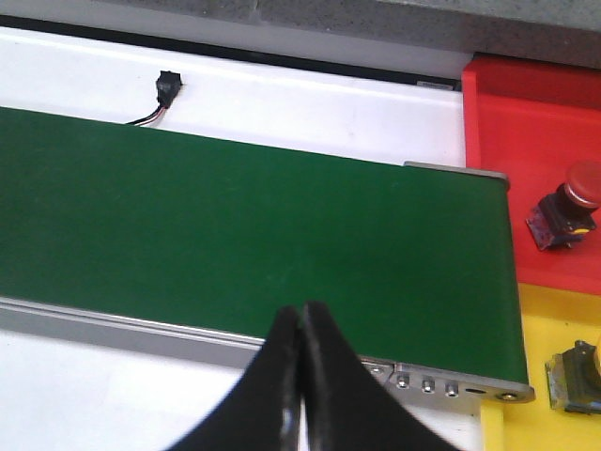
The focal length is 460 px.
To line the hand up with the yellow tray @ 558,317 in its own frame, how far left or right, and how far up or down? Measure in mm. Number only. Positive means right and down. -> (193, 126)
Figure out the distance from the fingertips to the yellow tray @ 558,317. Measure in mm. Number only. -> 310
